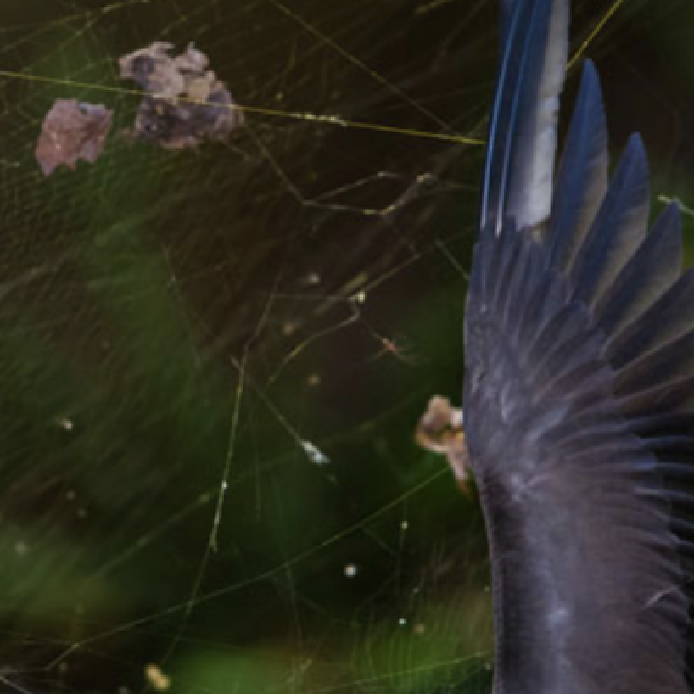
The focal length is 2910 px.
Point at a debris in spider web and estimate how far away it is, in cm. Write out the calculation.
Pixel: (179, 97)
Opposite edges: (131, 53), (224, 138)
Apparent size = sqrt((224 - 131)^2 + (138 - 53)^2) = 126 px
Real size ≈ 3.7 cm
Depth = focal length * real size / apparent size = 2910 * 3.7 / 126 = 85.5 cm
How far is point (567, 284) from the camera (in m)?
0.798
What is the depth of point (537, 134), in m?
0.810
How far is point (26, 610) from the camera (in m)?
0.847
